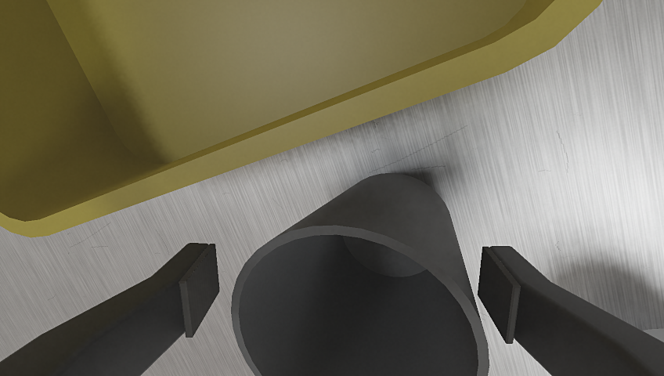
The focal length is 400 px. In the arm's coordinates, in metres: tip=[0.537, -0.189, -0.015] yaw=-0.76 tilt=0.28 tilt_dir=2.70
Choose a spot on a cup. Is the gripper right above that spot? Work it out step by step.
Cup: at (362, 291)
Where the gripper would land: (377, 208)
Offset right in the picture ≈ -0.003 m
Offset up in the picture ≈ -0.039 m
Picture right, in the arm's axes = (cos(yaw), sin(yaw)) = (cos(-0.76), sin(-0.76)) = (0.725, -0.689)
Picture up, in the arm's axes = (-sin(yaw), cos(yaw)) = (0.689, 0.725)
Move = offset right × picture right + offset up × picture up = -0.003 × (0.725, -0.689) + (-0.039) × (0.689, 0.725) = (-0.029, -0.026) m
Goal = tip + move = (0.537, -0.189) + (-0.029, -0.026) = (0.508, -0.215) m
Length of the move = √((-0.029)² + (-0.026)²) = 0.039 m
Lined up (within 0.02 m)? 0.039 ≥ 0.02, so no
